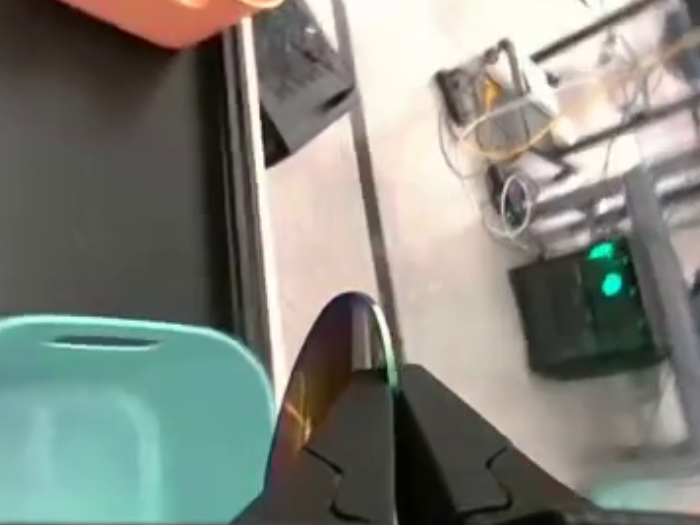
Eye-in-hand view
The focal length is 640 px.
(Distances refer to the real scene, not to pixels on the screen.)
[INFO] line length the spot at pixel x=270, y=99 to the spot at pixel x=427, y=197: 1.46 metres.
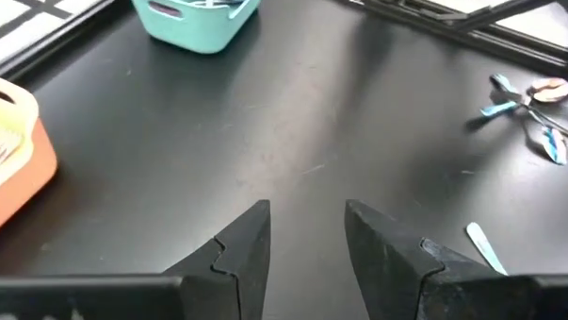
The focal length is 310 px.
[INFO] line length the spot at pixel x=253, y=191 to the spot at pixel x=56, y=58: 0.30 metres.
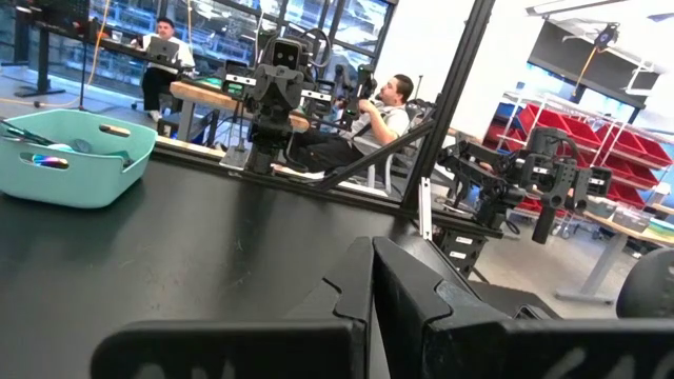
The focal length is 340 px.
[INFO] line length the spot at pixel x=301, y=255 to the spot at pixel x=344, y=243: 0.10 metres.
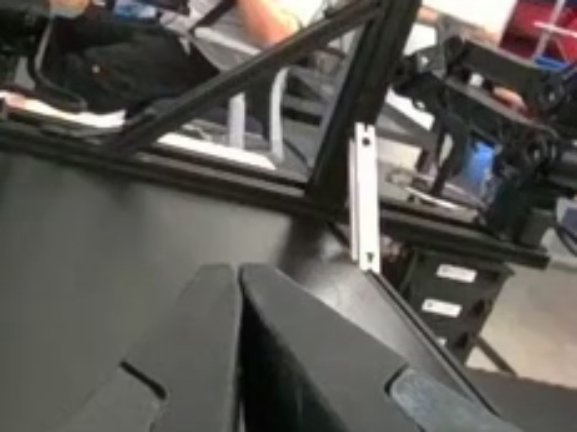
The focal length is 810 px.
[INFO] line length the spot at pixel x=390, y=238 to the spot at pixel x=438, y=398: 0.80 metres.
